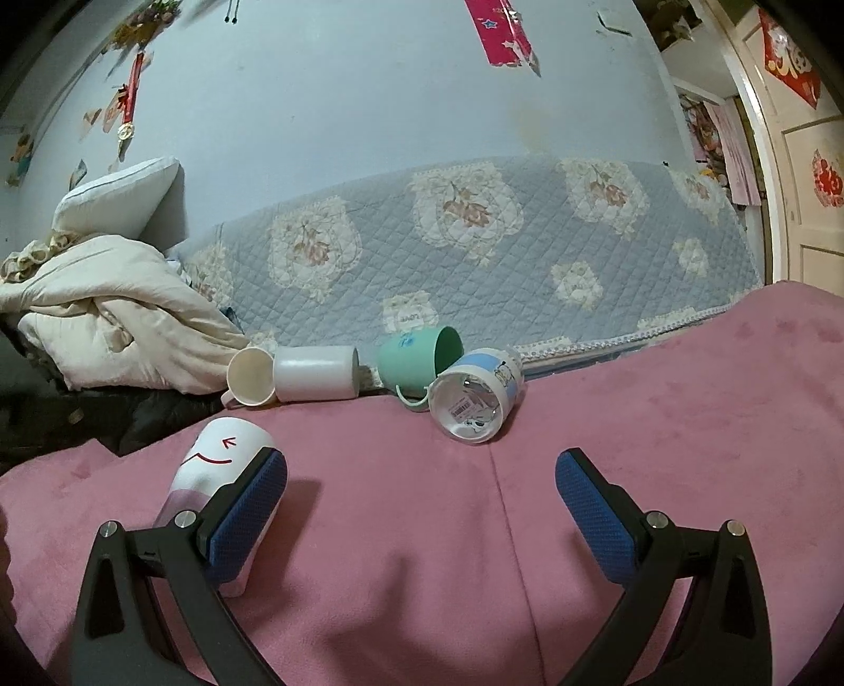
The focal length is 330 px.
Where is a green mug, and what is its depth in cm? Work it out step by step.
Position in the image: (411, 358)
Edges: (394, 391), (436, 328)
Size in the image = √((436 - 394)² + (391 - 328)²) = 76 px
Actual size ≈ 9.2 cm
Distance from the camera = focal length × actual size / size in the image = 330 × 9.2 / 76 = 39.9 cm
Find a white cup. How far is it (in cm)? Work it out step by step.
Position in the image: (320, 372)
Edges: (316, 347), (317, 400)
Size in the image = √((317 - 316)² + (400 - 347)²) = 53 px
Actual size ≈ 7.2 cm
Distance from the camera = focal length × actual size / size in the image = 330 × 7.2 / 53 = 44.8 cm
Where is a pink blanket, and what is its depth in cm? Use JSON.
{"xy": [414, 555], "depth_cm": 17.6}
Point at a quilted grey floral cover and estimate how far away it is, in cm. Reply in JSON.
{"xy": [552, 258], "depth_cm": 50.6}
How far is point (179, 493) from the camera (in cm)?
13.4
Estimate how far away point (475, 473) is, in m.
0.27
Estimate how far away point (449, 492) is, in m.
0.24
